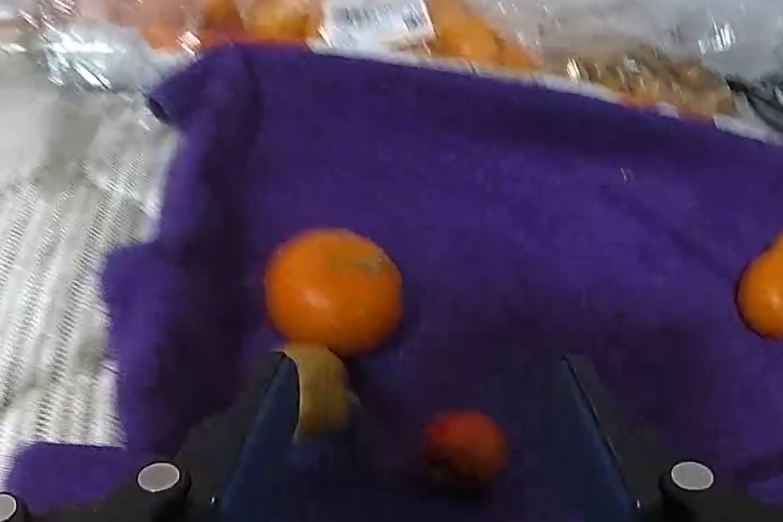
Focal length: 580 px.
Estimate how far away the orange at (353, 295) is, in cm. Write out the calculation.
Physical size ≈ 4.2 cm
Edge pixels: (266, 270), (402, 310)
Apparent size = √((402 - 266)² + (310 - 270)²) = 142 px
Distance from the camera = focal length · physical size / apparent size = 580 · 4.2 / 142 = 17.2 cm
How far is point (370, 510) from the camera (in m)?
0.143
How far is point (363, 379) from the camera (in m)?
0.173
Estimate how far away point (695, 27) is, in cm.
32.2
